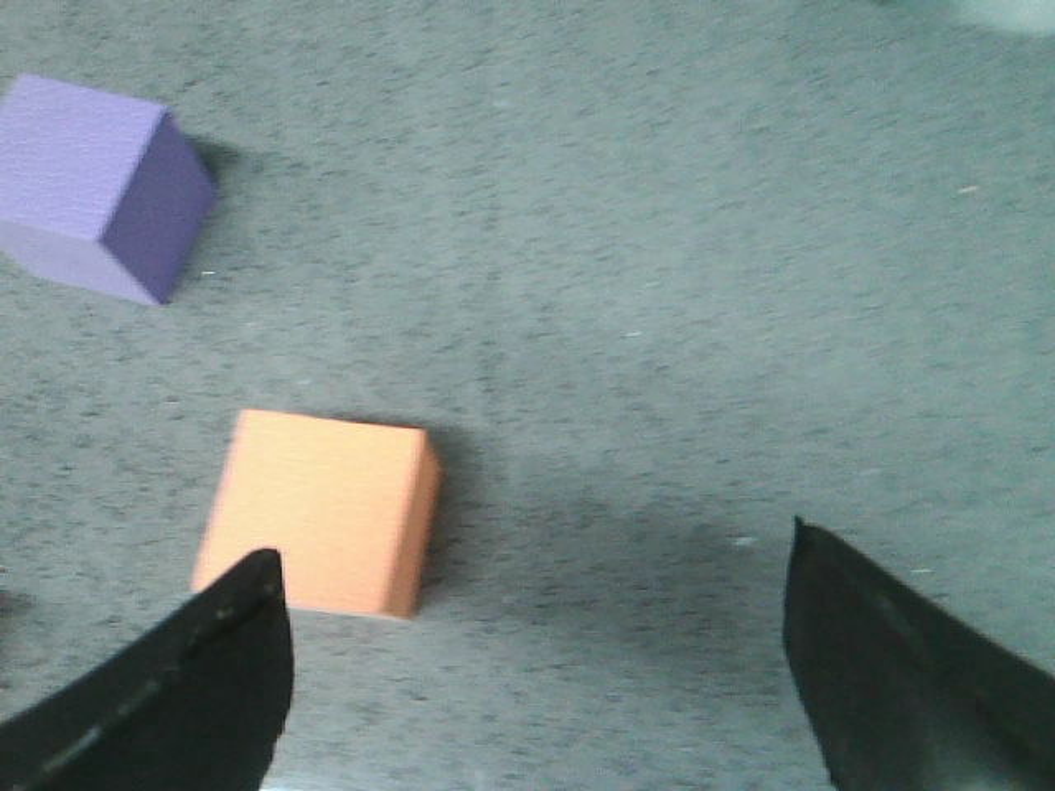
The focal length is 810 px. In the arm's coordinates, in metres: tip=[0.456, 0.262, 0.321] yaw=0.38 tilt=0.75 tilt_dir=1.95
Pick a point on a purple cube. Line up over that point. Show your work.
Purple cube: pixel (107, 196)
Spot straight below the gripper: (540, 667)
Offset right in the image ≈ -0.152 m
Offset up in the image ≈ 0.159 m
Image right, in the arm's axes = (cos(yaw), sin(yaw)) = (cos(0.38), sin(0.38)) = (0.929, 0.371)
Image up, in the arm's axes = (-sin(yaw), cos(yaw)) = (-0.371, 0.929)
Move = offset right × image right + offset up × image up = -0.152 × (0.929, 0.371) + 0.159 × (-0.371, 0.929) = (-0.200, 0.091) m
New position = tip + move = (0.456, 0.262) + (-0.200, 0.091) = (0.256, 0.353) m
Length of the move = √((-0.200)² + 0.091²) = 0.220 m
Lined up already (within 0.02 m)? 0.220 ≥ 0.02, so no
